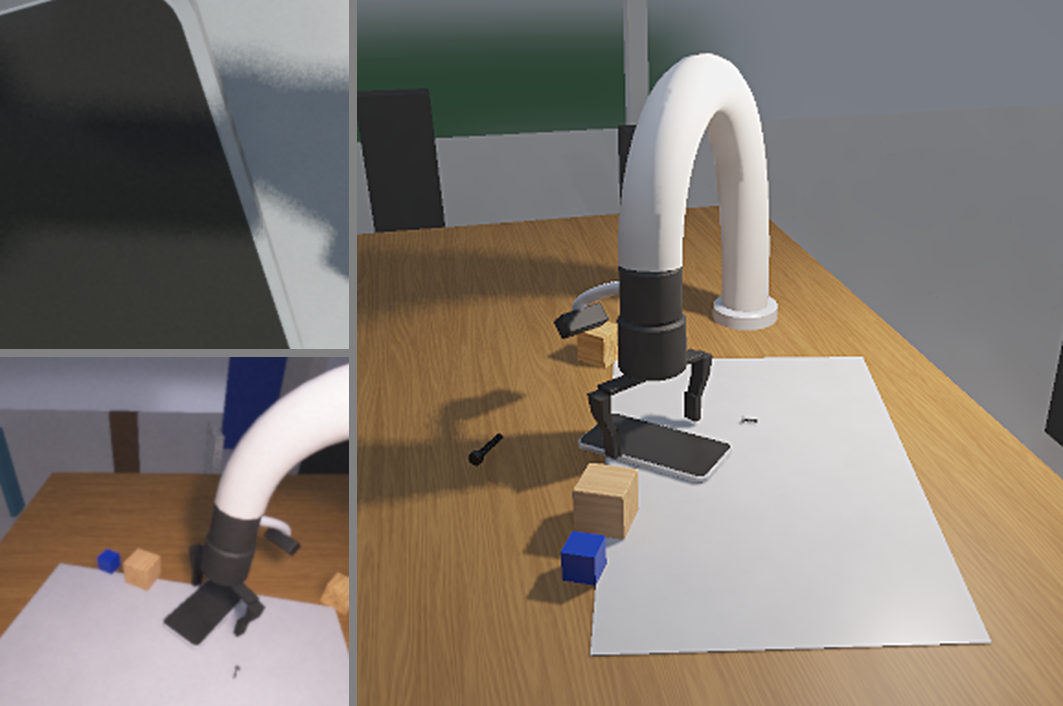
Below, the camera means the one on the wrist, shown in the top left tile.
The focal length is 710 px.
- sensor-to-phone at pixel <64, 225> distance: 12.2 cm
- lens-to-point <110, 158> distance: 11.1 cm
- point <266, 115> depth estimate: 11.6 cm
- point <253, 59> observed depth: 10.9 cm
